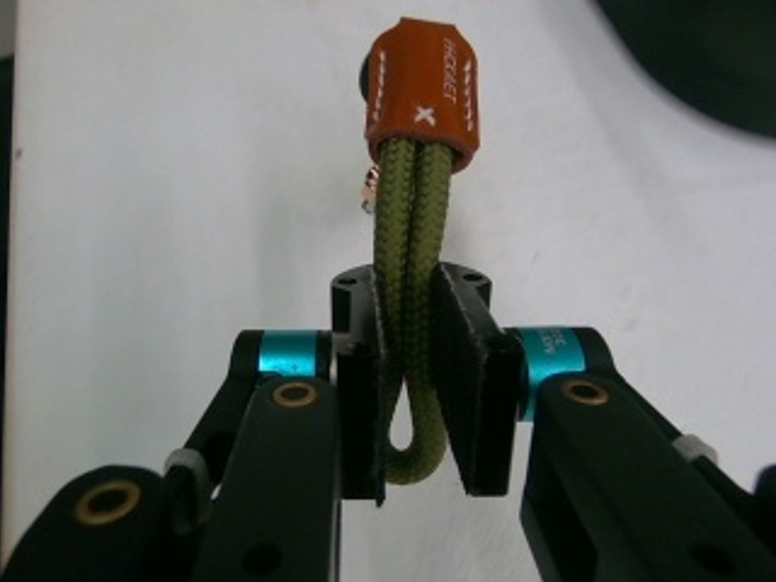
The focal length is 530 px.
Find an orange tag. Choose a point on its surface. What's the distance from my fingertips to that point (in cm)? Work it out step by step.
Where the fingertips would meet: at (393, 321), depth ≈ 11.2 cm
Orange tag: at (420, 100), depth ≈ 9.2 cm
Forward = object depth - fingertip depth = 9.2 - 11.2 = -2.0 cm
Right of the fingertips ≈ 0.3 cm
Down from the fingertips ≈ -4.0 cm
Total distance = √(forward² + right² + down²) = √((-2.0)² + 0.3² + (-4.0)²) = 4.5 cm
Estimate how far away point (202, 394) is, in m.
0.18
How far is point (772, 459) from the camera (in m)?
0.19
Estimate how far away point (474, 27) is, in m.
0.27
